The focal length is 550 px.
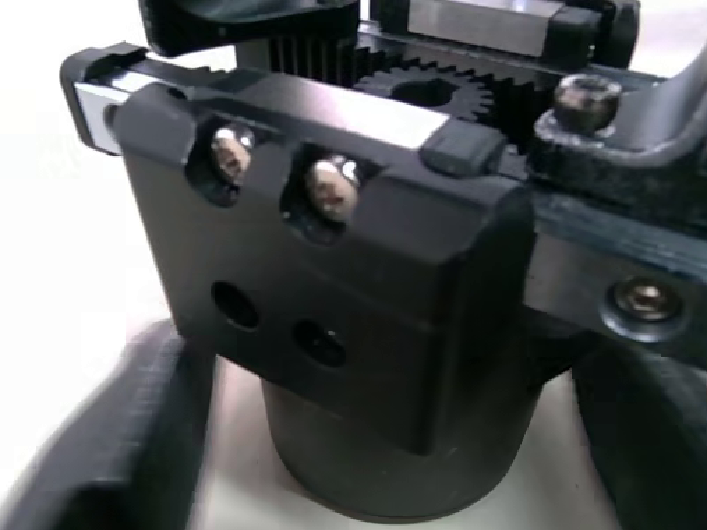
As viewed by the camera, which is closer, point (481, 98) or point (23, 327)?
point (481, 98)

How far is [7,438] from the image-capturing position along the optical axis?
96 mm

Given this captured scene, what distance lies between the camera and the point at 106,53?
70mm

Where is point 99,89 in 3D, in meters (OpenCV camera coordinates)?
(-0.030, -0.021, 0.066)

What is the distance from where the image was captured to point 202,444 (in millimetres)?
73

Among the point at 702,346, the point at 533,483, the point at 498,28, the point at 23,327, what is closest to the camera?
the point at 702,346

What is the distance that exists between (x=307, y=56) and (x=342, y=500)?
64mm

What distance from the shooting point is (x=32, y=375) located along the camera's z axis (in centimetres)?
10.7

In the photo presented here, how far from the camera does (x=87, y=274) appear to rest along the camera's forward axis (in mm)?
128

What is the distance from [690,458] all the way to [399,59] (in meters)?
0.056

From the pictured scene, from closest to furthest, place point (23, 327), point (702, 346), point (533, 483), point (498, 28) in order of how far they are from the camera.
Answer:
point (702, 346), point (498, 28), point (533, 483), point (23, 327)

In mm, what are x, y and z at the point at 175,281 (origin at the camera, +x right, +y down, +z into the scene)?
(-18, 2, 57)

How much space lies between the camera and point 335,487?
7.8 cm

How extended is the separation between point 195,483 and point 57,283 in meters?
0.077

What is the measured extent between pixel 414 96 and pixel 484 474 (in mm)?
50

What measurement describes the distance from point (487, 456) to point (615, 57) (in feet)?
0.169

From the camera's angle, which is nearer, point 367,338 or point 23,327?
point 367,338

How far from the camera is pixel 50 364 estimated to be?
0.109 metres

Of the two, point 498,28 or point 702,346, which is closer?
point 702,346

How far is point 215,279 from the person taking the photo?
0.054 metres

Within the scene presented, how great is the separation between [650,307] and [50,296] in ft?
0.396

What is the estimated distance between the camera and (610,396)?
0.244 ft

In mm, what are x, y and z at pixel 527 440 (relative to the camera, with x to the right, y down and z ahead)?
(31, 31, 96)
